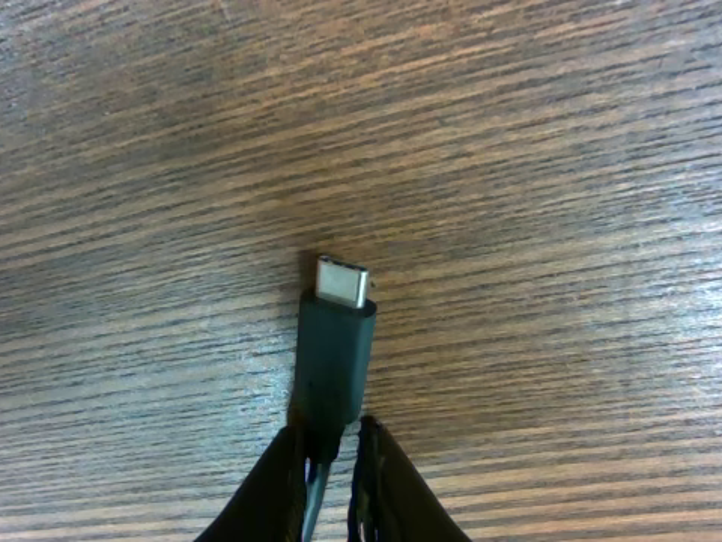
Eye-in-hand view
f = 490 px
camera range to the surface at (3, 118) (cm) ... 7.4
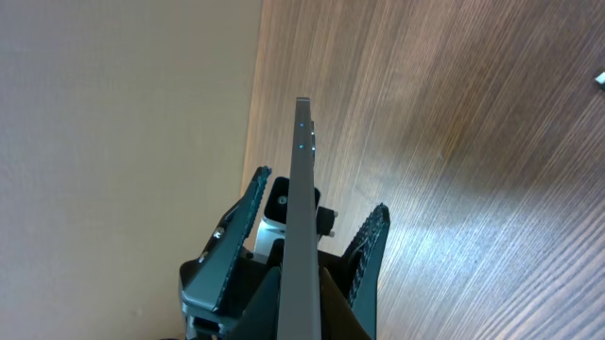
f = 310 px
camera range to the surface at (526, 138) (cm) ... 28.7
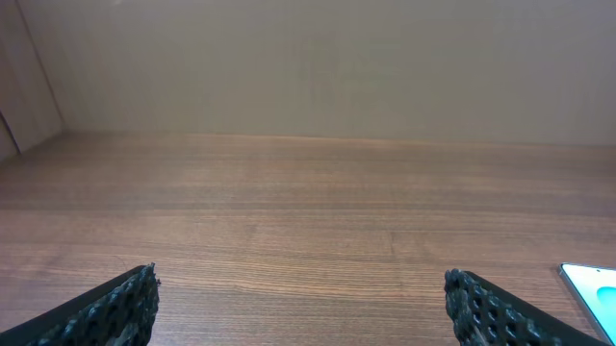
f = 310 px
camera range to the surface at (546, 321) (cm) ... 6.4
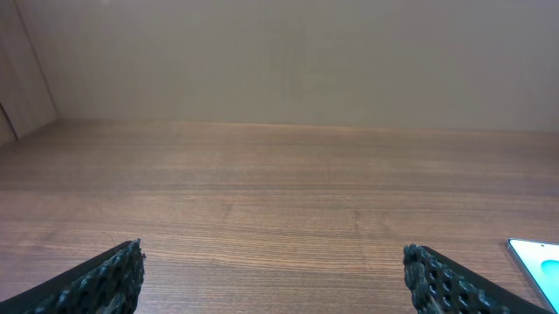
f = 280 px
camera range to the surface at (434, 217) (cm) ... 37.0
